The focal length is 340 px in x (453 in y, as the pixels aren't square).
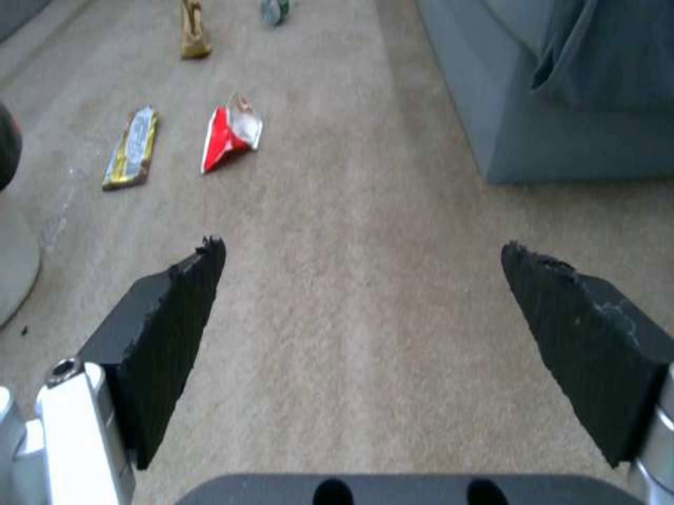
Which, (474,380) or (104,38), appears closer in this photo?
(474,380)

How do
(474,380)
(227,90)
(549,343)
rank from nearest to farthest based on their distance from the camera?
(549,343)
(474,380)
(227,90)

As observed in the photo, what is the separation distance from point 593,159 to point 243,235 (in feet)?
1.797

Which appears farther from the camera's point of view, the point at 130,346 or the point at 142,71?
the point at 142,71

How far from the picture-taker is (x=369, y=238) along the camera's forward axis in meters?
0.517

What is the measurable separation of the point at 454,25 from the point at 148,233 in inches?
24.52

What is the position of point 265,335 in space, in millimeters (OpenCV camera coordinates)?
(-94, 75, 437)

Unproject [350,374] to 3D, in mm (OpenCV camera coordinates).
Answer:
(13, 104, 402)

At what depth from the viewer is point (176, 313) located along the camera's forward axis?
0.282 ft

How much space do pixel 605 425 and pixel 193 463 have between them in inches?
14.68

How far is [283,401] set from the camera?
0.389 metres

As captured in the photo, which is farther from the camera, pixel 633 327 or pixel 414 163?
pixel 414 163

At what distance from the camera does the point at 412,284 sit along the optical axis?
46.8 cm

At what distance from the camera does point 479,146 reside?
58.3cm

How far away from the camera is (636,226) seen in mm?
502

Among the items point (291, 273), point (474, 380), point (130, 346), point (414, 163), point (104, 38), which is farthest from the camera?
point (104, 38)

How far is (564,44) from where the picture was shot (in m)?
0.372

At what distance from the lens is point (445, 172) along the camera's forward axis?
0.591 meters

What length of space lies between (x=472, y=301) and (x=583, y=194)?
261mm

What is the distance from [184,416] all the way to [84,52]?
0.979m

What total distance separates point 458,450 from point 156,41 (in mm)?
1086

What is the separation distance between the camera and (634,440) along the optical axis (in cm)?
7.8

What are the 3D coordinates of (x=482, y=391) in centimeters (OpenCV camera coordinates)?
(16.0, 11.3, 38.4)
